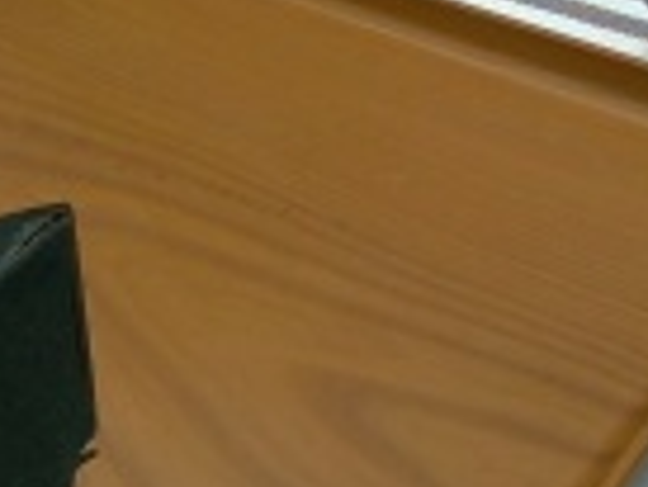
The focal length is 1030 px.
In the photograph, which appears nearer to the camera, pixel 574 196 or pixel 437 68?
pixel 574 196

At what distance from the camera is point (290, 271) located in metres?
0.220

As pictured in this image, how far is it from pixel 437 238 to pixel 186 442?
7.0 centimetres

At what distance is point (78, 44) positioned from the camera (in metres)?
0.305

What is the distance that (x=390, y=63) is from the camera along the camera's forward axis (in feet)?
0.929

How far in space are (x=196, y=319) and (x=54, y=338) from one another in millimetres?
124

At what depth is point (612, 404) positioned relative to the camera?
0.603 feet

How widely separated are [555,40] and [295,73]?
7.1 centimetres

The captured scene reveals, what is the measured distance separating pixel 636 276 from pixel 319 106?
99 mm

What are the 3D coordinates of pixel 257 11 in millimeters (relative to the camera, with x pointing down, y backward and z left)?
(-70, -313, 19)

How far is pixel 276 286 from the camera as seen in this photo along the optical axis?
21.7cm

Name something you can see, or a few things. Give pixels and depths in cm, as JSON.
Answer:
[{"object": "tray", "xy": [163, 196], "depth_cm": 24.4}]

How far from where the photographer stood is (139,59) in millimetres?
296

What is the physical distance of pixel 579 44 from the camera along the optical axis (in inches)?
10.41

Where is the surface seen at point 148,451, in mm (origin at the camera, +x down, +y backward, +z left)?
(36, -187, 30)

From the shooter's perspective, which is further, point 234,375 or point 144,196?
point 144,196

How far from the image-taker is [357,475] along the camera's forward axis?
0.178 meters

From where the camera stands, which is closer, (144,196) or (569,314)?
(569,314)
